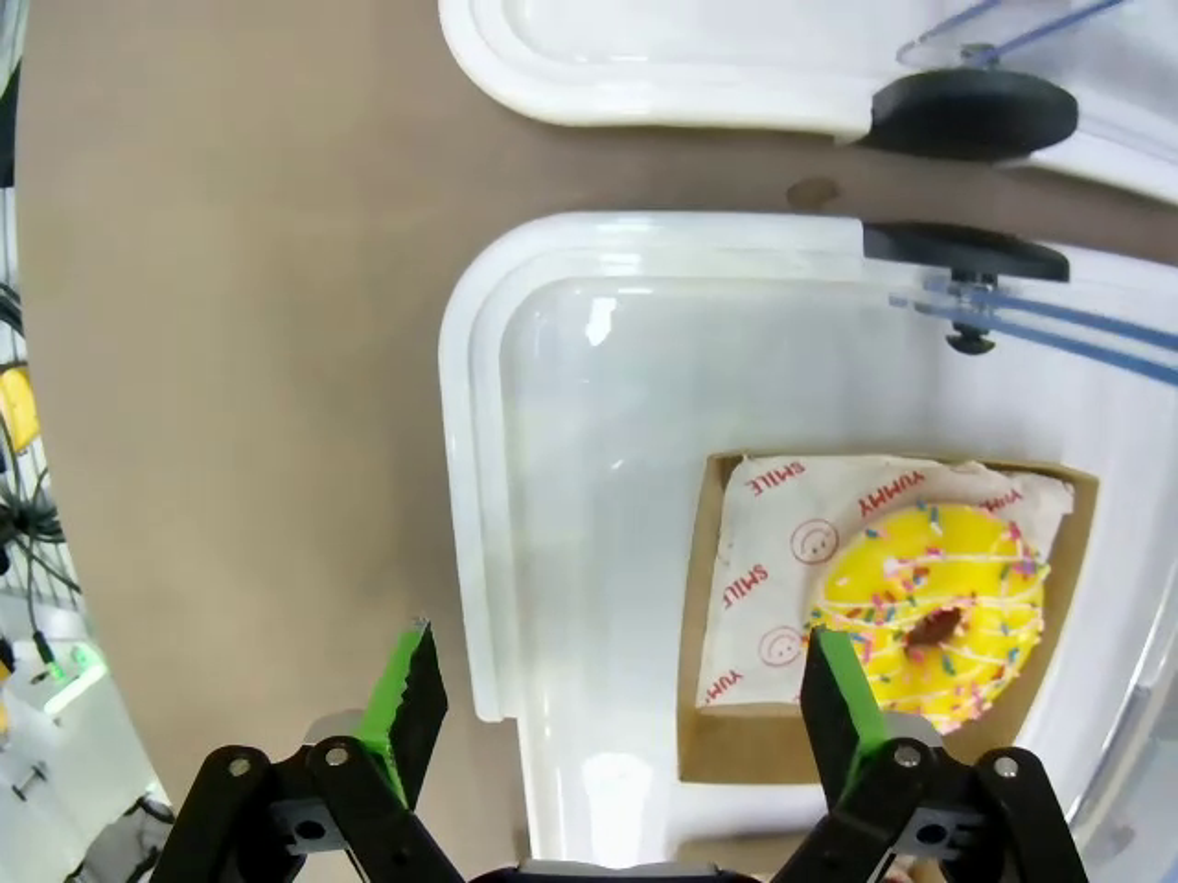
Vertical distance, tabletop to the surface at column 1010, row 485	1.1 inches
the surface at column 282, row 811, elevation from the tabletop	6.4 inches
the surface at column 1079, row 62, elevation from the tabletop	0.8 inches
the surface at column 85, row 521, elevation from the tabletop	0.0 inches
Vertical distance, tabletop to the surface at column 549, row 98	1.0 inches
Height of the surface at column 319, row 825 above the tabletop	6.2 inches
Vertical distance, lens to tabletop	8.8 inches
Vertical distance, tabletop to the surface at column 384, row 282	0.0 inches
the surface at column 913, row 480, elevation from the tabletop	0.8 inches
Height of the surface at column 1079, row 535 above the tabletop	1.4 inches
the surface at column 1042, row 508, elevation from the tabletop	1.2 inches
